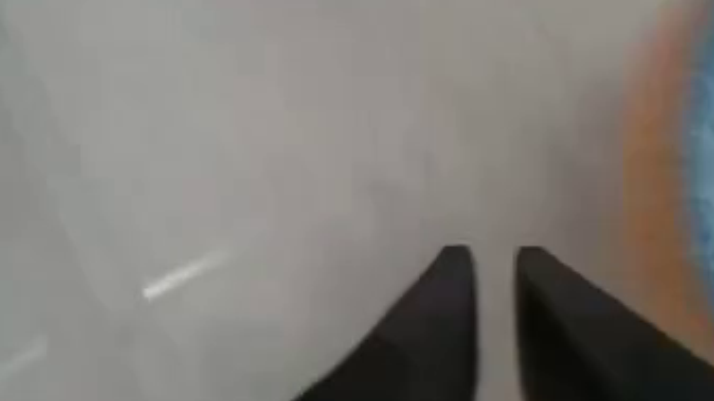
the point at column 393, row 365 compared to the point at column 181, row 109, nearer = the point at column 393, row 365
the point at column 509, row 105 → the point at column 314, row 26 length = 60 millimeters
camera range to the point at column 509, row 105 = 190 millimeters
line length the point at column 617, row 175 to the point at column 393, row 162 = 63 millimeters
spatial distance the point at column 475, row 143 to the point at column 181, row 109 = 82 millimeters
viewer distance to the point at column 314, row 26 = 195 millimeters
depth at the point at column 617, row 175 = 186 millimeters
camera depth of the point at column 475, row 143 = 189 millimeters
